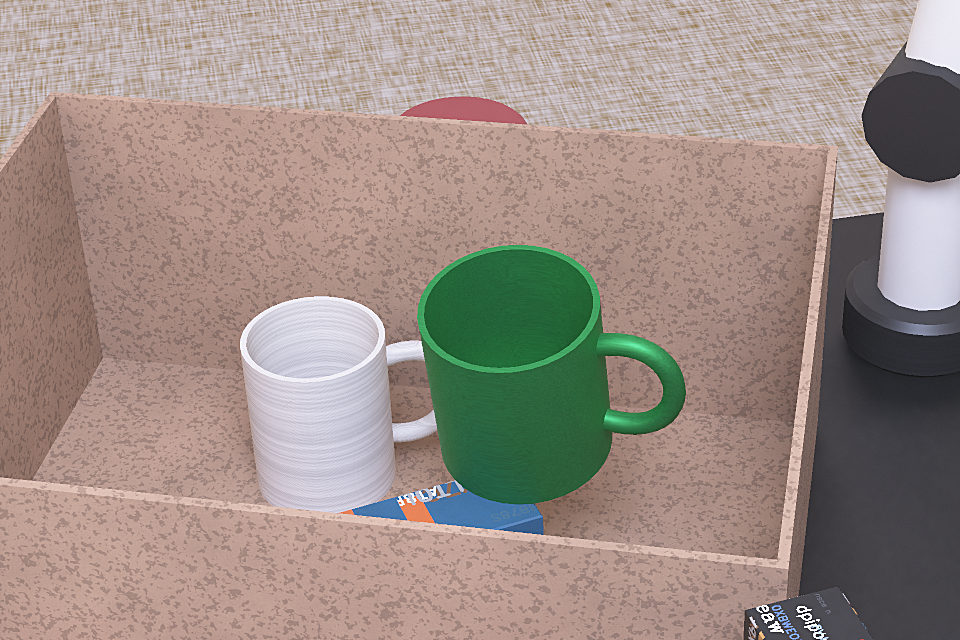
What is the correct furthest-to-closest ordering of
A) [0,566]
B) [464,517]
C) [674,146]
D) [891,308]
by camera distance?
[891,308], [674,146], [464,517], [0,566]

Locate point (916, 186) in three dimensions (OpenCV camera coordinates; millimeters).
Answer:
(225, -69, 1058)

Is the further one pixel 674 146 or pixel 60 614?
pixel 674 146

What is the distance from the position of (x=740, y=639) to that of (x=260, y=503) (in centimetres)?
34.4

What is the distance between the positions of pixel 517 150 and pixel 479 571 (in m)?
0.30

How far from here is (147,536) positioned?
31.47 inches

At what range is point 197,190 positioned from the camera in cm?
106.6

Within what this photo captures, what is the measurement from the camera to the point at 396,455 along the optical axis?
1067mm

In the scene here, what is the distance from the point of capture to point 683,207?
1.01 meters

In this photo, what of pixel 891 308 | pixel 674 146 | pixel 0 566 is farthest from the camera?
pixel 891 308

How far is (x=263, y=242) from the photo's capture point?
3.535 feet

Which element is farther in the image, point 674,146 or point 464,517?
point 674,146

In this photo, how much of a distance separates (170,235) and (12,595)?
0.30 m

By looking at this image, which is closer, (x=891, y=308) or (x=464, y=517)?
(x=464, y=517)

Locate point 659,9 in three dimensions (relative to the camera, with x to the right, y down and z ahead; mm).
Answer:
(303, -523, 3456)

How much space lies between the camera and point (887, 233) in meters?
1.09

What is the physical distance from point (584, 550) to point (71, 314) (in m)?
0.43

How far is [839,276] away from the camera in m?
1.19

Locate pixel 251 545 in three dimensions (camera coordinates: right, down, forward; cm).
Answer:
(-8.8, 8.7, 79.1)

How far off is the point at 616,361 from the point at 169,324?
247 mm

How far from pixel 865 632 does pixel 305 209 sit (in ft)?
1.48

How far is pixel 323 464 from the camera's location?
3.306 feet

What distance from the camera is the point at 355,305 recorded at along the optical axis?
1.03m
